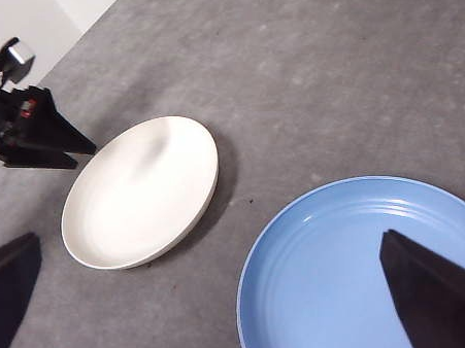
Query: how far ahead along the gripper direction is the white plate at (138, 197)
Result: Approximately 36.9 centimetres.
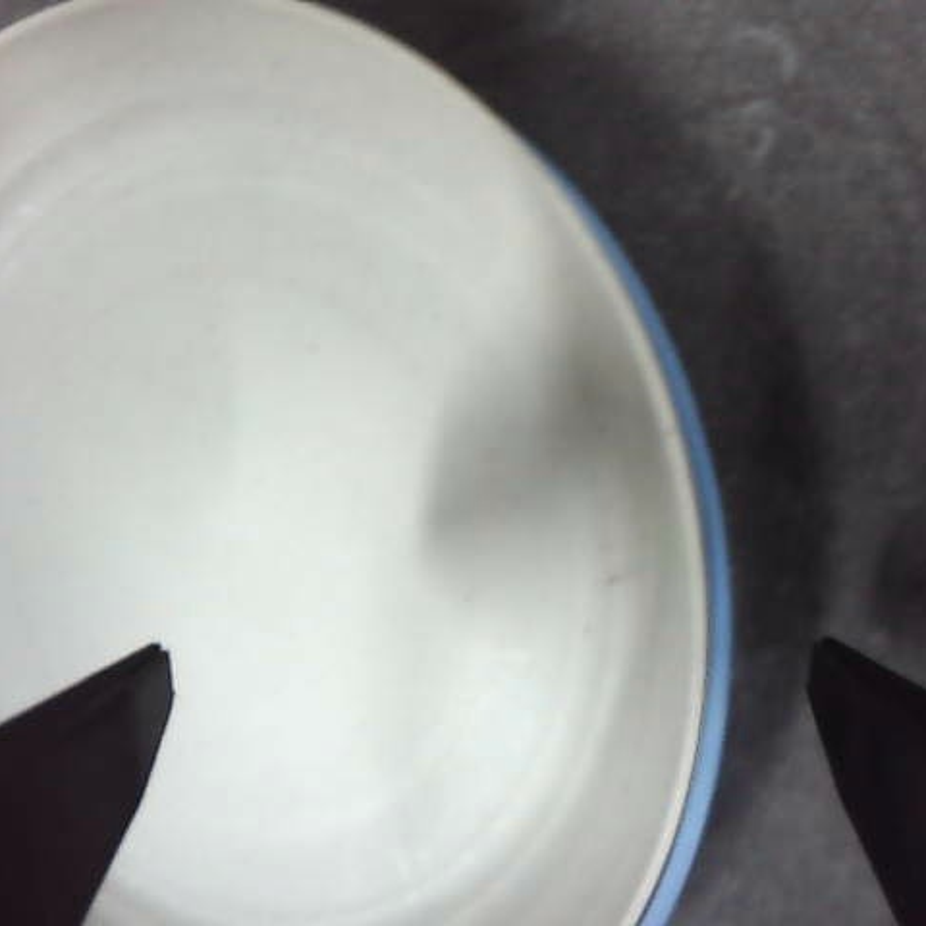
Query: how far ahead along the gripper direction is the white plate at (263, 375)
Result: Approximately 7.0 centimetres.
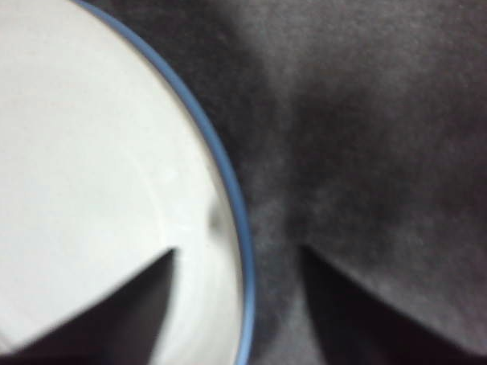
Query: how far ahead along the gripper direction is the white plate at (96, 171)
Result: Approximately 3.7 centimetres.
